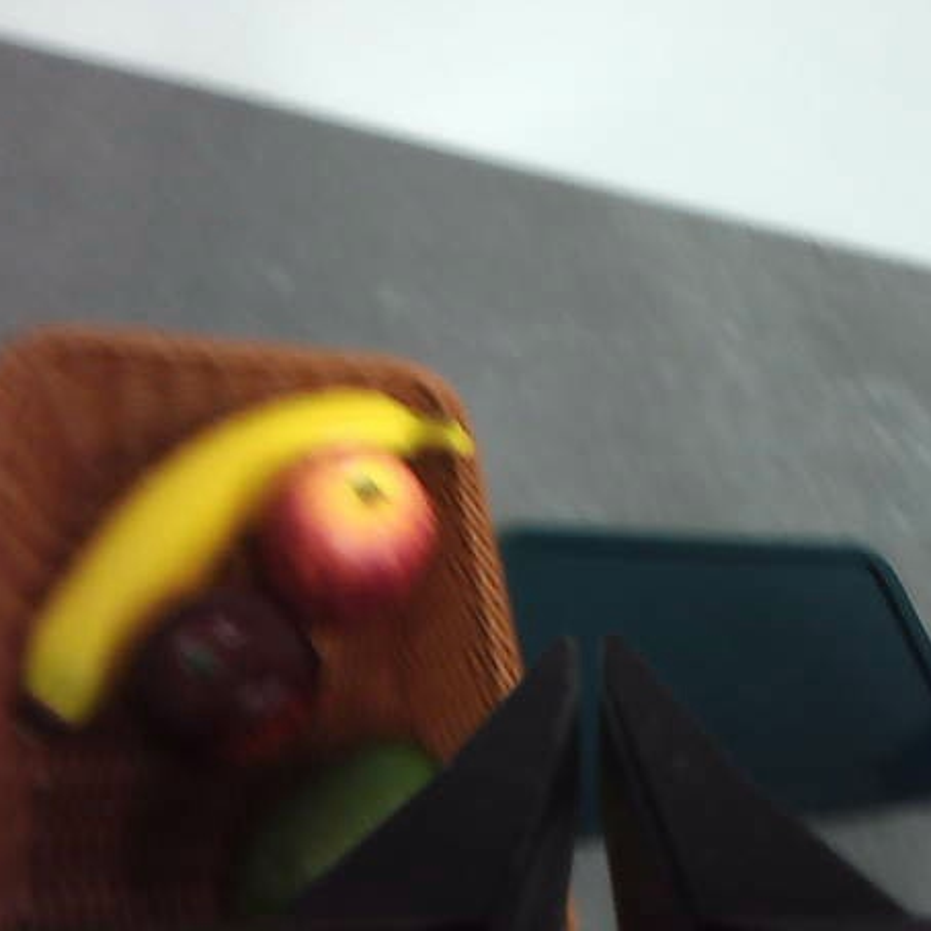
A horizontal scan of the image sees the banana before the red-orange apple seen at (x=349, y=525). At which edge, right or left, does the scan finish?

right

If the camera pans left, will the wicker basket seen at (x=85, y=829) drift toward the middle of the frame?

yes

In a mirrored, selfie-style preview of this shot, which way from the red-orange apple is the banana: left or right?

right

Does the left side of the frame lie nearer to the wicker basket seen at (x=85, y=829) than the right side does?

yes

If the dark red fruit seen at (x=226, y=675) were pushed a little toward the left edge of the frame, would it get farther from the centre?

yes

